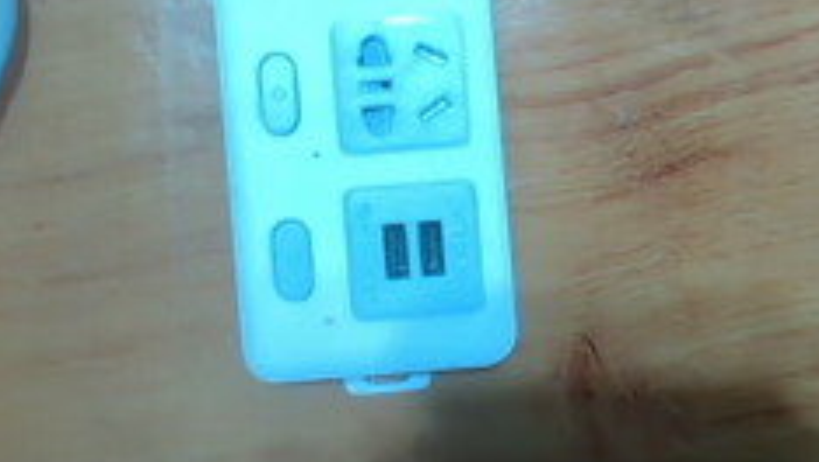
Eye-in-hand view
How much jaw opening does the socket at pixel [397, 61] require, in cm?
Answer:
about 3.3 cm
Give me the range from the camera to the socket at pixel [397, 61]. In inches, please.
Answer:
about 15.5 in
